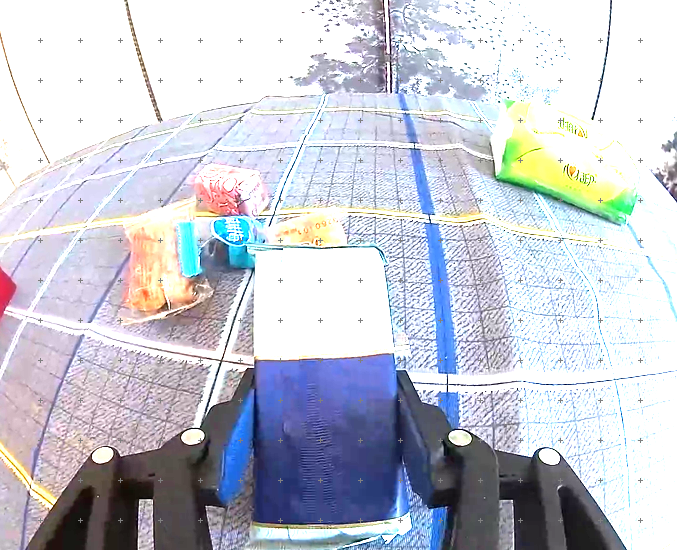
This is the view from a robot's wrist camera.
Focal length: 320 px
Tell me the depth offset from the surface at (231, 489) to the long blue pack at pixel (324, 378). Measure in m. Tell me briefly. Around 0.040 meters, I think.
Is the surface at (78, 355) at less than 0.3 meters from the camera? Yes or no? yes
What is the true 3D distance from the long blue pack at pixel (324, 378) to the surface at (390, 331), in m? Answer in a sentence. My estimate is 0.030 meters.
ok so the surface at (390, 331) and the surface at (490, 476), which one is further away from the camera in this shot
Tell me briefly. Looks like the surface at (390, 331).
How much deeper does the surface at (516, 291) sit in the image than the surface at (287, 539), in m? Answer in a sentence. My estimate is 0.078 meters.
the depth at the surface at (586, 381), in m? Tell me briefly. 0.116 meters or so.
